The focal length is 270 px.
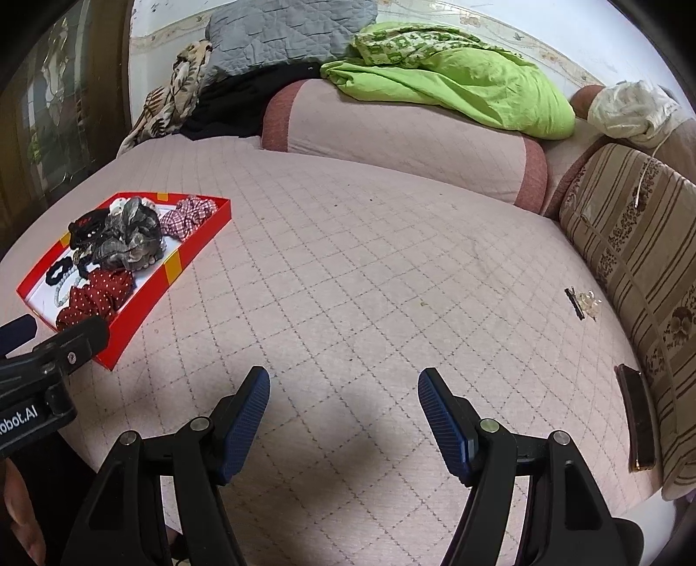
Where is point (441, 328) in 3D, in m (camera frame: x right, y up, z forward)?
(0.094, -0.027, 0.244)

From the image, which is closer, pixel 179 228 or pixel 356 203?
pixel 179 228

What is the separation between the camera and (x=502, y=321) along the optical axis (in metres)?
0.26

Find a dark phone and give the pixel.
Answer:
(635, 418)

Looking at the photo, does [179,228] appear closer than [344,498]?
No

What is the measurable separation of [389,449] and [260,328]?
0.14 m

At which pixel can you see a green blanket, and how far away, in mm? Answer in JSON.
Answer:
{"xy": [457, 83], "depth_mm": 439}

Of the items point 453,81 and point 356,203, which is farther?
point 453,81

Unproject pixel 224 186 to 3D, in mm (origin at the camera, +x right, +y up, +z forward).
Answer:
(-211, 200, 409)

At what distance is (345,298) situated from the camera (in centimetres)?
25.6

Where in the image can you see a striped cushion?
(640, 244)

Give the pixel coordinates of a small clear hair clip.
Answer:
[583,301]

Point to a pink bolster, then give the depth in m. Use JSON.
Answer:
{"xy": [405, 131], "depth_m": 0.532}

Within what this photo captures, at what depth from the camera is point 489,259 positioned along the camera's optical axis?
34.1 cm

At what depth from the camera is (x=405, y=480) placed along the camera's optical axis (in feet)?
0.48

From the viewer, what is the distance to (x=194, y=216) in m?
0.27

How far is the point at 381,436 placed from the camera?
16.6 cm

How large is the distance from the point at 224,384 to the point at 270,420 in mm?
44

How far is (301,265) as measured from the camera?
0.28 meters

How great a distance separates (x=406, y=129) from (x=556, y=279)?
0.46 meters

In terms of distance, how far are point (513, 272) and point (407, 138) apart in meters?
0.41

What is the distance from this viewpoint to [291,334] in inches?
8.62
